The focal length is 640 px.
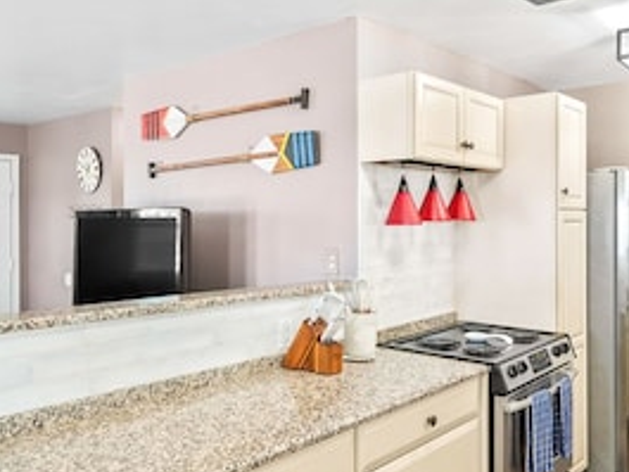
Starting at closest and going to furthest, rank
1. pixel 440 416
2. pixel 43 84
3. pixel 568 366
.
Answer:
pixel 440 416
pixel 568 366
pixel 43 84

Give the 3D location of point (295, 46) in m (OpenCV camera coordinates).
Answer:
(-0.08, -0.97, 3.28)

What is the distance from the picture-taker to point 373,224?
3.05 meters

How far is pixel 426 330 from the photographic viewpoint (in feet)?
10.8

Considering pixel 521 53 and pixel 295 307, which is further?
pixel 521 53

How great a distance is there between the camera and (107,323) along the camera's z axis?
6.76ft

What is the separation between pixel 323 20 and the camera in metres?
3.05

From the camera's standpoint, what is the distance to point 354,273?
299 centimetres

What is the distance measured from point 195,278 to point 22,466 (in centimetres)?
223

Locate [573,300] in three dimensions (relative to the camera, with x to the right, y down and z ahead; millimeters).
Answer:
(1362, 332, 3242)

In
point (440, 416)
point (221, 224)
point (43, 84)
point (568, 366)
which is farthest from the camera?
point (43, 84)

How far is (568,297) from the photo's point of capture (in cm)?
320

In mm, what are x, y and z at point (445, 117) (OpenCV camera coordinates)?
(608, -542, 2866)

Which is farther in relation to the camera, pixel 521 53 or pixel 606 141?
pixel 606 141

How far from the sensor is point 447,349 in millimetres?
2843

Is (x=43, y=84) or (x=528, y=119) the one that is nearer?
(x=528, y=119)

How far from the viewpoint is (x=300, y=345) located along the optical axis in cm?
249

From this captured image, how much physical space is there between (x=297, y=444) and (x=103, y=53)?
279 cm

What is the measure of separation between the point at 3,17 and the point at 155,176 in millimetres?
1255

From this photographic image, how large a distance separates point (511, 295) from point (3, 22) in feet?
9.36

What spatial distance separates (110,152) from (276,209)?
256 cm

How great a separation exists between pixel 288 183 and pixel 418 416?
149 centimetres

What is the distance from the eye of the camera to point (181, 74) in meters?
3.95
